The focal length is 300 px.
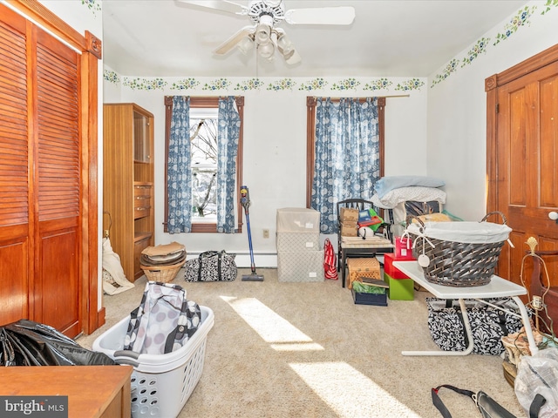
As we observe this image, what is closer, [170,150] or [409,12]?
[409,12]

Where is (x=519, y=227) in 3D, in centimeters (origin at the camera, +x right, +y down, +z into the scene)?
(200, 16, 254)

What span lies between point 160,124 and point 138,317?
322 cm

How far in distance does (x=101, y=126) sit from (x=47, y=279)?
3.82 ft

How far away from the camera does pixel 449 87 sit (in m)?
3.55

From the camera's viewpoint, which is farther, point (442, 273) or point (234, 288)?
point (234, 288)

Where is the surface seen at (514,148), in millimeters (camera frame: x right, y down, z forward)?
(1999, -514, 2580)

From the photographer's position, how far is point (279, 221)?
3539mm

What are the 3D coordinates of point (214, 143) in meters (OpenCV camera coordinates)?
(-0.90, -0.92, 4.23)

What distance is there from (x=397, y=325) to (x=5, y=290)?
2534 mm

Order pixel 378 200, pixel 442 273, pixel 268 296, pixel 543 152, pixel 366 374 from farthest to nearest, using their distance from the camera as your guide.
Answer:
pixel 378 200 > pixel 268 296 > pixel 543 152 > pixel 366 374 > pixel 442 273

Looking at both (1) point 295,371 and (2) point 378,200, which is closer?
(1) point 295,371

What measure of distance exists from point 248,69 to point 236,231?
2.07 meters

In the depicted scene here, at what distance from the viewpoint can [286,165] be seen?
13.5 feet

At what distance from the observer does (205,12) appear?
2.62 metres

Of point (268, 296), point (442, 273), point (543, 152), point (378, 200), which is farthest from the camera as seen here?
point (378, 200)

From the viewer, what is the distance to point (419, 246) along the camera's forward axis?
144cm

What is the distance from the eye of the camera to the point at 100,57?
231cm

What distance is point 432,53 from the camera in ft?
11.1

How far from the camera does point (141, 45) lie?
3211mm

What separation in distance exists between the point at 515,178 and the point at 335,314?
1.92 m

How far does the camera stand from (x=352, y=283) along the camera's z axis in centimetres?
315

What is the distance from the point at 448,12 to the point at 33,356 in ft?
11.6
